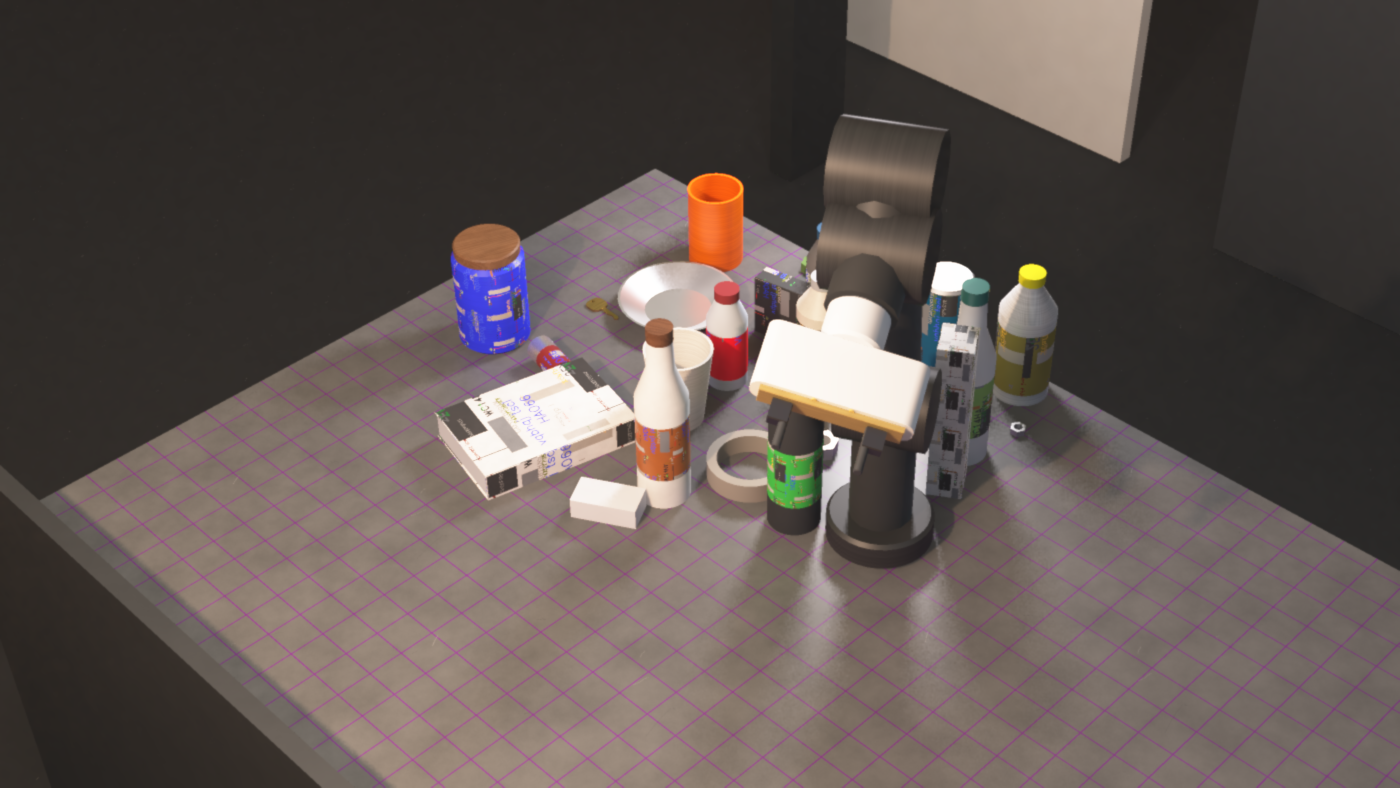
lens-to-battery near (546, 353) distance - 2.34 metres.
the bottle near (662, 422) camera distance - 2.09 metres.
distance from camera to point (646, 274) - 2.48 metres.
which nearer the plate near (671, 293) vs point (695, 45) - The plate near (671, 293).
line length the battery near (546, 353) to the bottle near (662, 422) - 0.30 metres.
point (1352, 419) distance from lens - 3.30 metres.
